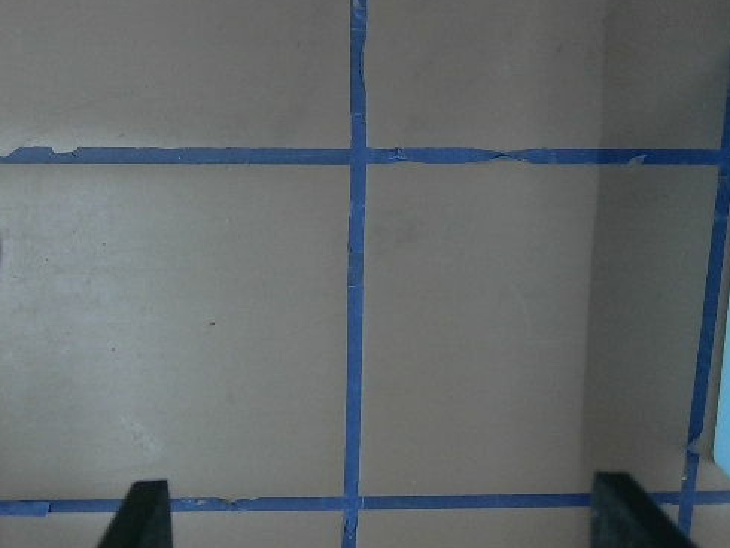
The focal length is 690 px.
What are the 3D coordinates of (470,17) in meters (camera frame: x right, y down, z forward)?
(0.064, -0.157, 0.422)

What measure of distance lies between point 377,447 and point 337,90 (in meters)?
0.24

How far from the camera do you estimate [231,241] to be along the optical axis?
0.44m

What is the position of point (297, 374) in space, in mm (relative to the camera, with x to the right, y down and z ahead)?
(-45, 67, 465)

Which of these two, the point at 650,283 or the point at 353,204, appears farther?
the point at 650,283

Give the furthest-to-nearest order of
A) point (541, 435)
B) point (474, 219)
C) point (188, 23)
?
point (541, 435)
point (474, 219)
point (188, 23)

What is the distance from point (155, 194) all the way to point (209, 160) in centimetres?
4.1

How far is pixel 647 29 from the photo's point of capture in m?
0.43

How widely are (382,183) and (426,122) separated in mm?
47

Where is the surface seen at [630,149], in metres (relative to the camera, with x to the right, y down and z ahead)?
(0.169, -0.080, 0.450)

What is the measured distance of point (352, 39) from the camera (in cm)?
41.8

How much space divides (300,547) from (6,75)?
36.8 centimetres

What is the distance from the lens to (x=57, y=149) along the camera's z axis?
0.42m

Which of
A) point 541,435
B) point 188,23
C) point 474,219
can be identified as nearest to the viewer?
point 188,23

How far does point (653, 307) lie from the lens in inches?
18.72

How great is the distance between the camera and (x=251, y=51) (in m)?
0.41

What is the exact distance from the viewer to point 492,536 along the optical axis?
505 millimetres

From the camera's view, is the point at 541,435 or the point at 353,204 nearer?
the point at 353,204

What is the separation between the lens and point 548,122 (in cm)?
44.1

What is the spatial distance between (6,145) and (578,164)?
0.36m

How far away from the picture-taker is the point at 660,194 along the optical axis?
1.503 ft

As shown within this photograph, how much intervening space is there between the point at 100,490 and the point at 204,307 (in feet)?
0.49

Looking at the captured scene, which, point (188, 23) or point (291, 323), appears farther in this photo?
point (291, 323)
